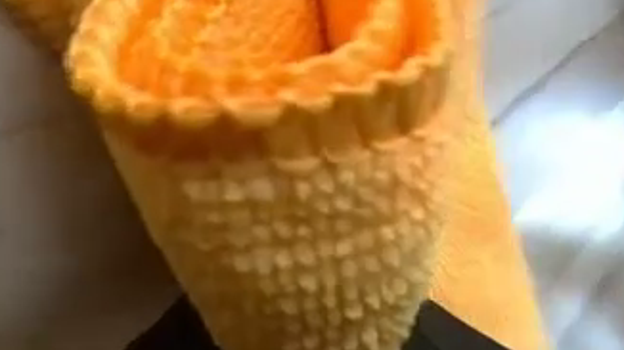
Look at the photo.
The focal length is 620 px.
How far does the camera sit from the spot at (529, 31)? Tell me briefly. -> I'd estimate 212 millimeters.
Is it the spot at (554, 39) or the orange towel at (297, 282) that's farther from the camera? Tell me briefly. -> That would be the spot at (554, 39).
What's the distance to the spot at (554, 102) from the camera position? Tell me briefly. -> About 241 millimeters.
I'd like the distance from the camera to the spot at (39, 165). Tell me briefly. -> Depth: 86 millimeters.
